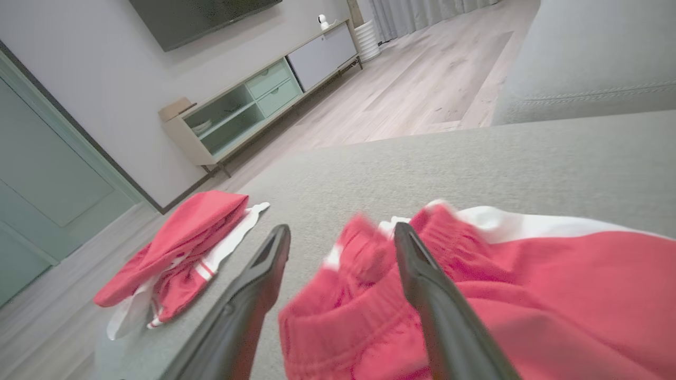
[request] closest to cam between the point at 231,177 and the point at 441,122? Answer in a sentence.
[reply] Of the point at 231,177 and the point at 441,122, the one in front from the camera's view is the point at 441,122.
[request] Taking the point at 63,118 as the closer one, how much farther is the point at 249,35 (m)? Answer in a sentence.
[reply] Subtracting the depth of the point at 63,118 from that of the point at 249,35 gives 0.75 m.
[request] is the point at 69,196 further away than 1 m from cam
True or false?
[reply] true
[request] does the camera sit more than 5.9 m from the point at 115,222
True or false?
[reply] false
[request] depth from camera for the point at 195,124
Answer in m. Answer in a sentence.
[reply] Seen from the camera, the point at 195,124 lies at a depth of 1.86 m.
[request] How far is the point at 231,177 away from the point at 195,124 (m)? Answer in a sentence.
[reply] The point at 195,124 lies at a distance from the point at 231,177 of about 0.45 m.
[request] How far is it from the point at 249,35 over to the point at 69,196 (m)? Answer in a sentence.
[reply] The point at 249,35 and the point at 69,196 sit about 2.05 m from each other.
